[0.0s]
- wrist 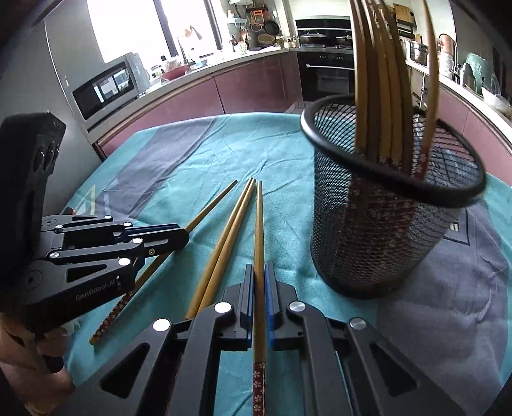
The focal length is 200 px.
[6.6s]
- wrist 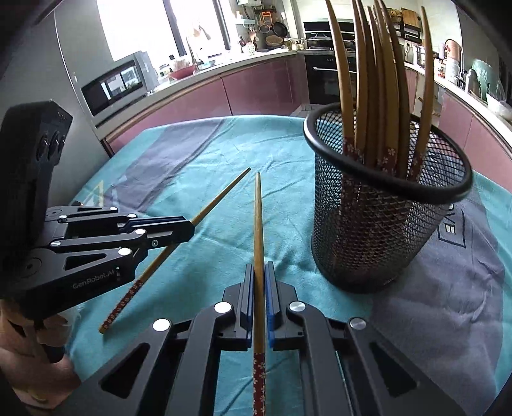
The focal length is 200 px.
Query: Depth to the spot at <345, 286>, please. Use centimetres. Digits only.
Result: 11.9
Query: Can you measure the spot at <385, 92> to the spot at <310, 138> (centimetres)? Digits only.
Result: 7.0
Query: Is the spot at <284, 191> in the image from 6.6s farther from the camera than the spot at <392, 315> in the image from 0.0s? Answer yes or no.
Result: yes
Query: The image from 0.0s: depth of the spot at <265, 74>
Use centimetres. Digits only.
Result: 134.2
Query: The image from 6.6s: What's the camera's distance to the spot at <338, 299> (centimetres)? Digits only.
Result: 11.8
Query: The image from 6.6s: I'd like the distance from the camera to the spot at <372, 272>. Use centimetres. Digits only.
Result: 9.8
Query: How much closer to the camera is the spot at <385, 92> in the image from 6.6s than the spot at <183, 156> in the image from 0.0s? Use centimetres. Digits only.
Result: 19.0
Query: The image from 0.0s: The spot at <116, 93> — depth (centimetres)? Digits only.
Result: 56.1
